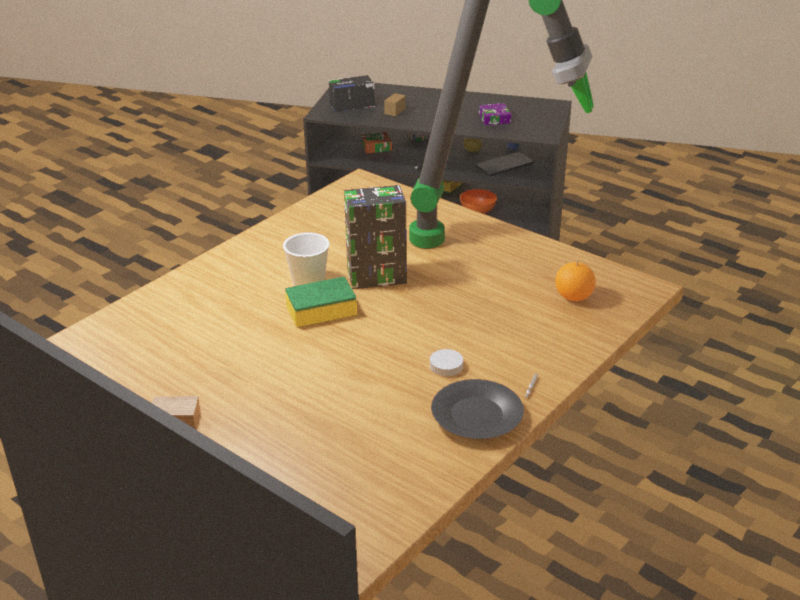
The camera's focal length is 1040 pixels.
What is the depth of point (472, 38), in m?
1.754
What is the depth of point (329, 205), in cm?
214.0
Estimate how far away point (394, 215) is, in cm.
180.6
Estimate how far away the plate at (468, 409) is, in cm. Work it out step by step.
Physical size ≈ 14.0 cm
Edges: (431, 409), (523, 409)
Size in the image = 523 − 431 = 92 px
Depth = focal length × physical size ÷ size in the image = 1040 × 14.0 ÷ 92 = 158.3 cm
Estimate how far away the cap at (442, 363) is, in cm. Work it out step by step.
Physical size ≈ 5.2 cm
Edges: (430, 363), (462, 363)
Size in the image = 462 − 430 = 32 px
Depth = focal length × physical size ÷ size in the image = 1040 × 5.2 ÷ 32 = 169.0 cm
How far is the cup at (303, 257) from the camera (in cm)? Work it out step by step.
Physical size ≈ 7.2 cm
Edges: (287, 261), (327, 253)
Size in the image = √((327 − 287)² + (261 − 253)²) = 41 px
Depth = focal length × physical size ÷ size in the image = 1040 × 7.2 ÷ 41 = 182.6 cm
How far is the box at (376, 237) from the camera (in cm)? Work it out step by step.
Physical size ≈ 18.1 cm
Edges: (374, 187), (379, 286)
Size in the image = √((379 − 374)² + (286 − 187)²) = 99 px
Depth = focal length × physical size ÷ size in the image = 1040 × 18.1 ÷ 99 = 190.1 cm
